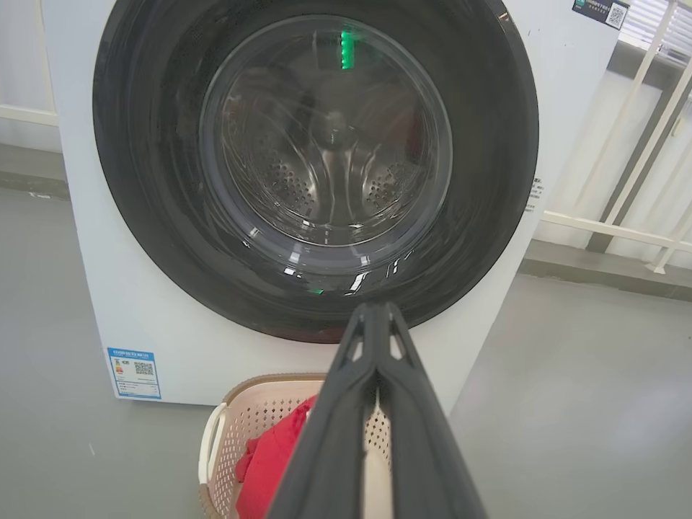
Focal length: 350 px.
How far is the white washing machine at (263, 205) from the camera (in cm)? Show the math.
True size ≈ 60.5 cm
Edge pixels: (73, 205), (543, 205)
Size in pixels = 543 − 73 = 470 px
Distance = focal length × true size ÷ size in pixels = 350 × 60.5 ÷ 470 = 45.1 cm
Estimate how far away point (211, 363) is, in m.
0.561
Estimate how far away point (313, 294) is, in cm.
49.5
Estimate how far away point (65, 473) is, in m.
0.486
